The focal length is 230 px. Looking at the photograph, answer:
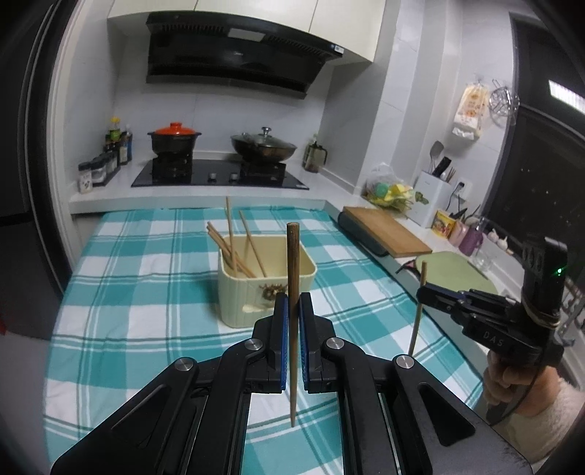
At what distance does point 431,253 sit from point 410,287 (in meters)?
0.22

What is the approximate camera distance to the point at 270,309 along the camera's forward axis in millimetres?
387

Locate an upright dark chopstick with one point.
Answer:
[293,278]

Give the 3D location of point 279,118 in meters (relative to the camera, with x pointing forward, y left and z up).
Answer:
(1.202, 0.066, 0.735)

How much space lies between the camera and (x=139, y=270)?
43.3cm

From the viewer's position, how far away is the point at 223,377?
60 mm

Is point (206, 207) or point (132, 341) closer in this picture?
point (132, 341)

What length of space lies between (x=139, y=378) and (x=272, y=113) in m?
1.34

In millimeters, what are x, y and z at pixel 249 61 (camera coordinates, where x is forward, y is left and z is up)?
(825, 197, 874)

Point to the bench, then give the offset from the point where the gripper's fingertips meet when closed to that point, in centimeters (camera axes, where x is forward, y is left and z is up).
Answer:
(128, 292), offset (24.3, 33.7, -7.1)

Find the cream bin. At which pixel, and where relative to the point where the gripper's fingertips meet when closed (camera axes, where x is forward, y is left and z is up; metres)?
[267, 289], offset (0.219, 0.036, -0.040)

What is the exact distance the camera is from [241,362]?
0.07 metres

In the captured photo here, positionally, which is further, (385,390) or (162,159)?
(162,159)

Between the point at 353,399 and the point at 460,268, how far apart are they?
2.692 feet

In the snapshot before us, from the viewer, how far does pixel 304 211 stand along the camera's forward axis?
900 mm

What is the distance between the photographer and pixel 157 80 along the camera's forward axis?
77.5cm

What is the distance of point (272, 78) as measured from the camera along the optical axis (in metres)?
0.96

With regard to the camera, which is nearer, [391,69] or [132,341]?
[132,341]

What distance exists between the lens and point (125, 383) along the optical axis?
22.4 cm

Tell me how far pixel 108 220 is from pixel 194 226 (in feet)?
1.01
